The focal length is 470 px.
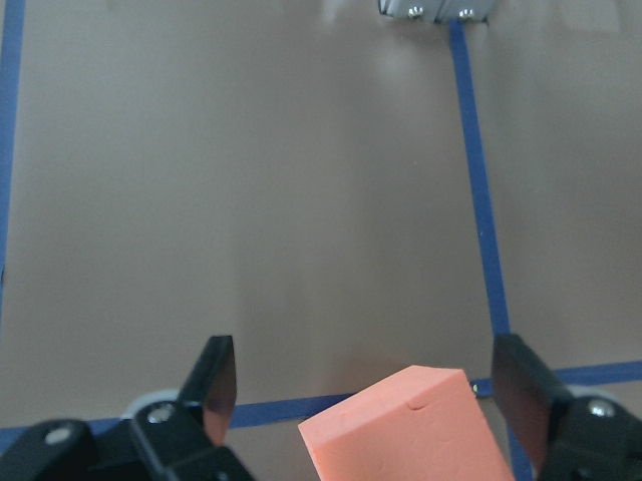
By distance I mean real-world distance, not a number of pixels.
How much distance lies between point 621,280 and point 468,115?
0.419 ft

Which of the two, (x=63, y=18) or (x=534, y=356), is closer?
(x=534, y=356)

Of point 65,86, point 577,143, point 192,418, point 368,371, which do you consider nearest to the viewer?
point 192,418

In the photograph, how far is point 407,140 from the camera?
0.27m

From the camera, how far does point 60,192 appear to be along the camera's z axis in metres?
0.23

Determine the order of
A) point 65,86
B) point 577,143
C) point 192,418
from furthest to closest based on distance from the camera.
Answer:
point 577,143, point 65,86, point 192,418

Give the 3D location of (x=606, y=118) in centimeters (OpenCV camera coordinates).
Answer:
(17.7, -7.7, 29.0)

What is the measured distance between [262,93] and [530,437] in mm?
218

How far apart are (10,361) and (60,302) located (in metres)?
0.03

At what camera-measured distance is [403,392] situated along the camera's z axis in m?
0.18

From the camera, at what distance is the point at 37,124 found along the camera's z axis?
0.24m

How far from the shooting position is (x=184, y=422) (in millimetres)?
99

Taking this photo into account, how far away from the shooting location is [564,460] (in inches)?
3.42

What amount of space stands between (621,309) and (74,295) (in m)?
0.28

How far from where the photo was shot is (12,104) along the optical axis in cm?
24.3

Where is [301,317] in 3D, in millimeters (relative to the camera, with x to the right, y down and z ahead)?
(-11, 37, 231)

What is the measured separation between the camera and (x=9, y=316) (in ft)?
0.69

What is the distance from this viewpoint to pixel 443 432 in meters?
0.17

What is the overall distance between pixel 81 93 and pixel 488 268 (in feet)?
0.79

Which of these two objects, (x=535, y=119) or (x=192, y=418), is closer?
(x=192, y=418)

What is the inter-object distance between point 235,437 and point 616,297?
0.22m

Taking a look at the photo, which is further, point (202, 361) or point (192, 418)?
point (202, 361)

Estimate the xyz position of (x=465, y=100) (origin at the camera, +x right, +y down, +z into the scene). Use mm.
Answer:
(86, -86, 281)
